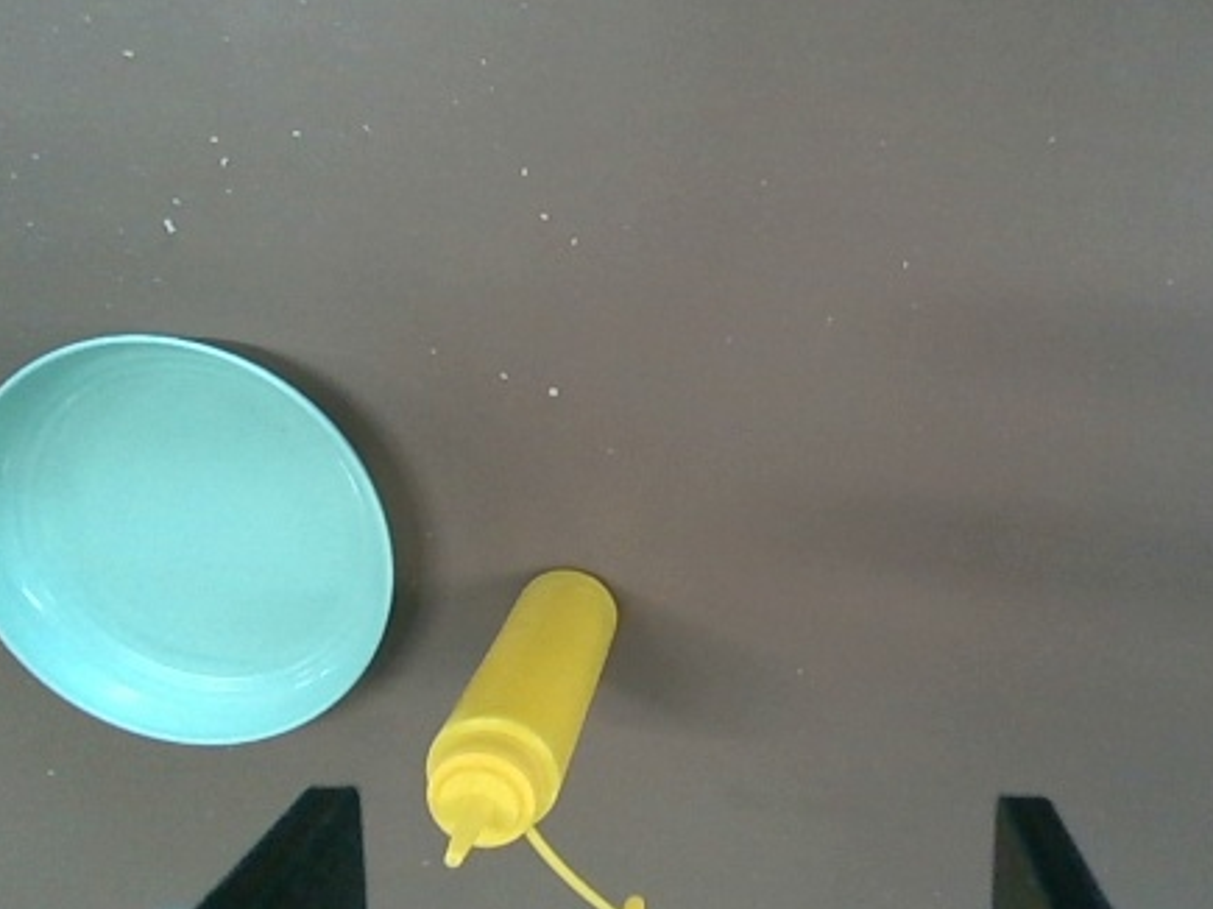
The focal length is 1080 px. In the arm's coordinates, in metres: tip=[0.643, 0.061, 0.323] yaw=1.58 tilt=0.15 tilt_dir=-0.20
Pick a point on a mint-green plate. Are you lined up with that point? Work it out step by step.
Mint-green plate: pixel (174, 531)
Where the gripper would land: (750, 372)
Gap right in the image ≈ -0.271 m
Gap up in the image ≈ -0.075 m
Image right, in the arm's axes = (cos(yaw), sin(yaw)) = (cos(1.58), sin(1.58)) = (-0.009, 1.000)
Image up, in the arm's axes = (-sin(yaw), cos(yaw)) = (-1.000, -0.009)
Move = gap right · image right + gap up · image up = -0.271 · (-0.009, 1.000) + (-0.075) · (-1.000, -0.009) = (0.077, -0.270) m
Target = tip + move = (0.643, 0.061) + (0.077, -0.270) = (0.720, -0.209) m
Distance to move = √(0.077² + (-0.270)²) = 0.281 m
Lined up (within 0.02 m)? 0.281 ≥ 0.02, so no
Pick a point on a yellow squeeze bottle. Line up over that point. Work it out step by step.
Yellow squeeze bottle: pixel (494, 768)
Where the gripper would land: (750, 372)
Gap right in the image ≈ -0.085 m
Gap up in the image ≈ -0.107 m
Image right, in the arm's axes = (cos(yaw), sin(yaw)) = (cos(1.58), sin(1.58)) = (-0.009, 1.000)
Image up, in the arm's axes = (-sin(yaw), cos(yaw)) = (-1.000, -0.009)
Move = gap right · image right + gap up · image up = -0.085 · (-0.009, 1.000) + (-0.107) · (-1.000, -0.009) = (0.108, -0.084) m
Target = tip + move = (0.643, 0.061) + (0.108, -0.084) = (0.751, -0.023) m
Distance to move = √(0.108² + (-0.084)²) = 0.137 m
Lined up before moving (within 0.02 m)? 0.137 ≥ 0.02, so no
